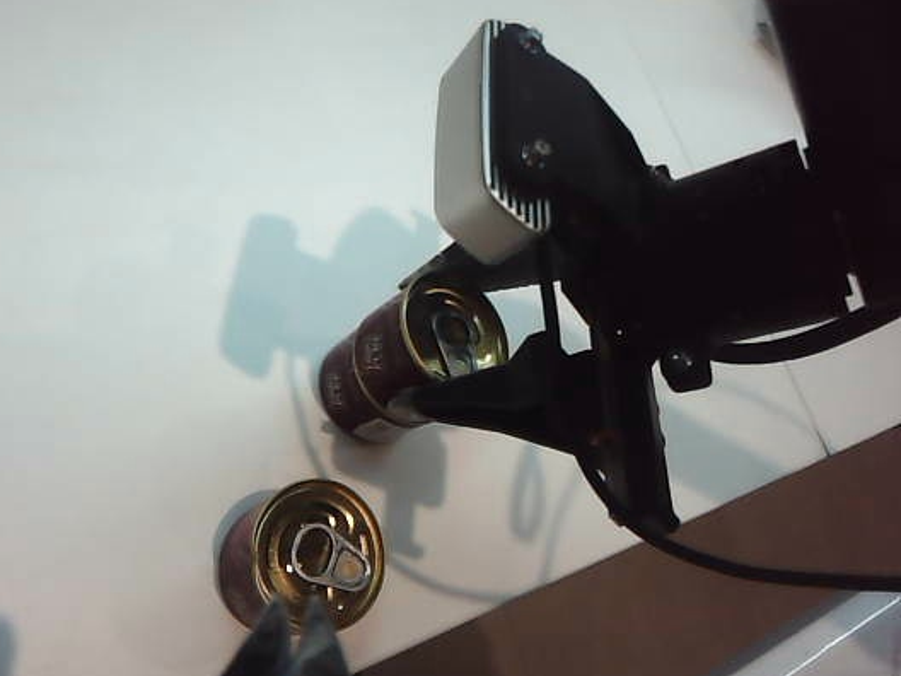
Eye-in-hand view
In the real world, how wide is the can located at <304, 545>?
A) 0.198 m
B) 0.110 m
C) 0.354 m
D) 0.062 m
D
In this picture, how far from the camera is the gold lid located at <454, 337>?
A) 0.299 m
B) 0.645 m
A
